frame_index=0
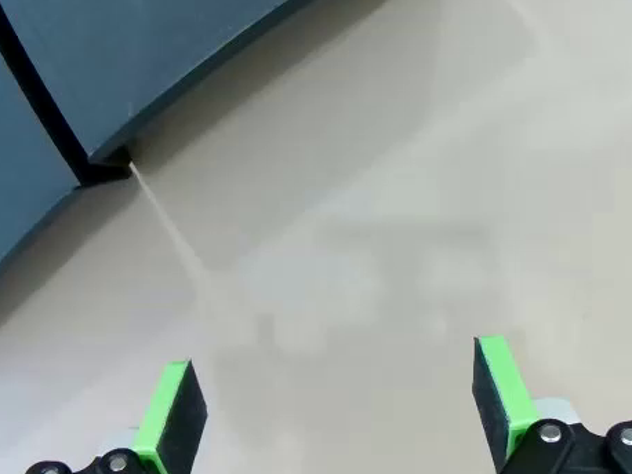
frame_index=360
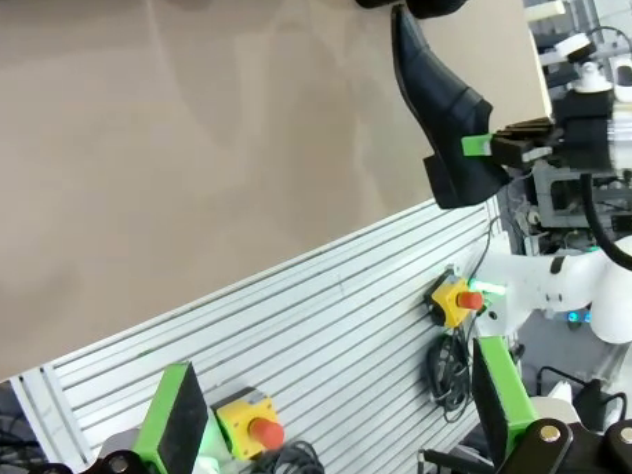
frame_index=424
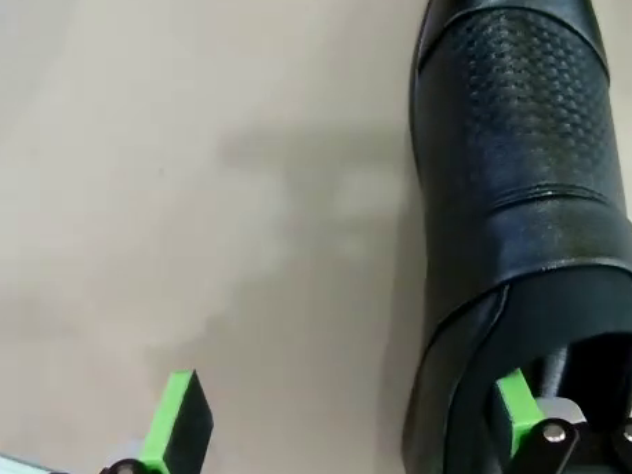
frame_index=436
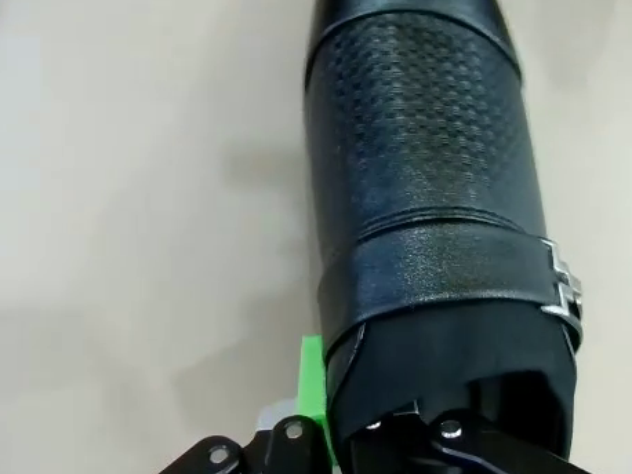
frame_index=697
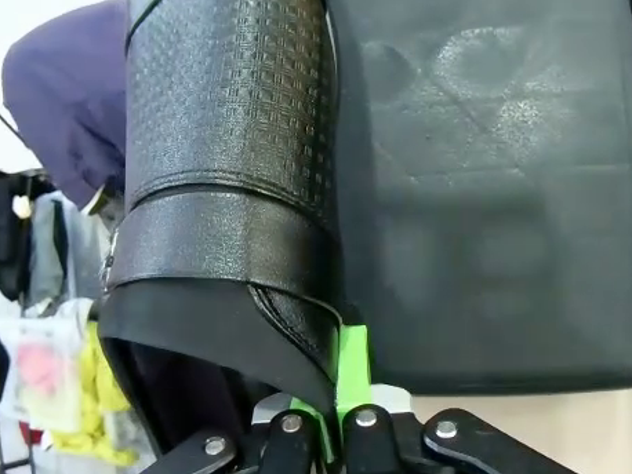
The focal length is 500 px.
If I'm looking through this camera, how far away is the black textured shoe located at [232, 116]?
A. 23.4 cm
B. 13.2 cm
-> B
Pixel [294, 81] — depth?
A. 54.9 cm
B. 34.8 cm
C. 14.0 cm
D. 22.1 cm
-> C
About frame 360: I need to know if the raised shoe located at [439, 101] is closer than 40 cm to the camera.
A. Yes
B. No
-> B
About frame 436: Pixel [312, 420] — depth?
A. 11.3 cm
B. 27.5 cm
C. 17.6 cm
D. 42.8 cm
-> A
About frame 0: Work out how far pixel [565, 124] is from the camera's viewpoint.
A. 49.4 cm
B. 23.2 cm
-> B
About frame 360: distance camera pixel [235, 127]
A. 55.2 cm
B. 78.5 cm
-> A
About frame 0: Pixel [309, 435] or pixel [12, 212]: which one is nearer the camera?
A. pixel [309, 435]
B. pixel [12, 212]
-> B
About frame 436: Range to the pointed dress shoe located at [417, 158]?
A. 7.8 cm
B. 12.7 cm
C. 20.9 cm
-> B
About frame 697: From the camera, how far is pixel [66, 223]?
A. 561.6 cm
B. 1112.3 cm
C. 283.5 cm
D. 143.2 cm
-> D
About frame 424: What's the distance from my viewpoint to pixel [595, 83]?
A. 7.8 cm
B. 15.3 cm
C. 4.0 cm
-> B
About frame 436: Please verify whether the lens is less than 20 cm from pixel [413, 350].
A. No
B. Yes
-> B
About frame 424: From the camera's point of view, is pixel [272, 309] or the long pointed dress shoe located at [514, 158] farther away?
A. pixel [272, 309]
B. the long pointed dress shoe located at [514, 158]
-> A
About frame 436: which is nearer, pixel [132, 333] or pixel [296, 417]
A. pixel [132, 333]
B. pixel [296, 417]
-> B
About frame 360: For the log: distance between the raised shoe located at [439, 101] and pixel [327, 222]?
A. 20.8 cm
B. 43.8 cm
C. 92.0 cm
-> A
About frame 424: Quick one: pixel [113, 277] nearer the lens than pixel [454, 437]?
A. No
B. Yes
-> A
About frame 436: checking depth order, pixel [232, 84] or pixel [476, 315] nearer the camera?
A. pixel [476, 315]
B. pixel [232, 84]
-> A
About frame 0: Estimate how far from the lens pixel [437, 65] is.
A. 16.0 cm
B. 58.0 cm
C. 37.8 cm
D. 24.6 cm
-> D
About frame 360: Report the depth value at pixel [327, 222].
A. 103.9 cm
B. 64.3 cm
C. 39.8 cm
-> B
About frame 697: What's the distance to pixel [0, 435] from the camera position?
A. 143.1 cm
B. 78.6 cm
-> A
